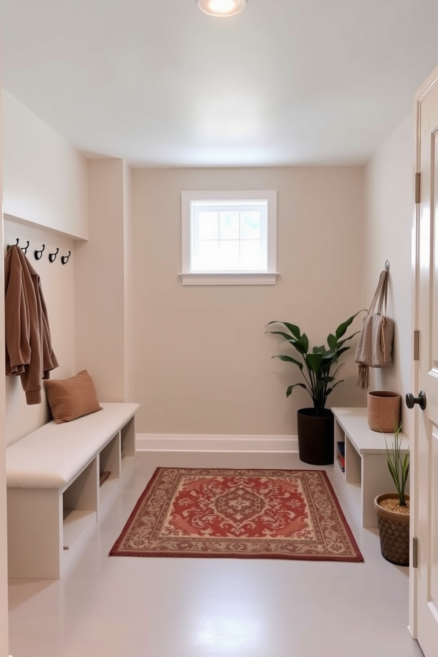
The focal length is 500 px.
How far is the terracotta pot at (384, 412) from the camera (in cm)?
320.7
